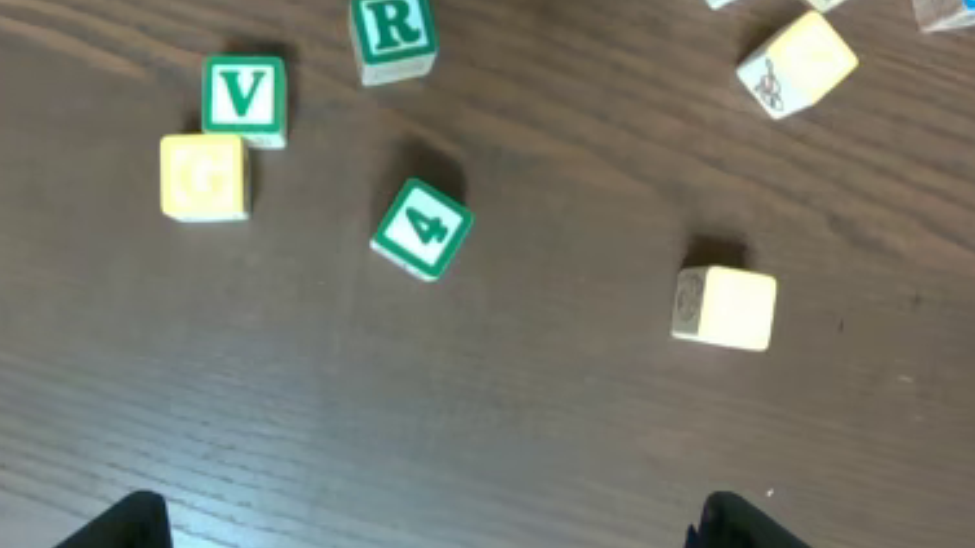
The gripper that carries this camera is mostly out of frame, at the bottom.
Prompt: left or right of the gripper, the yellow-faced cube seen at x=203, y=161?
a. right b. left
Response: b

Prompt: What's the fingertip-to-target distance if the target is the green-framed cube seen at x=422, y=231?
a. 234 mm b. 127 mm c. 430 mm d. 790 mm
Response: a

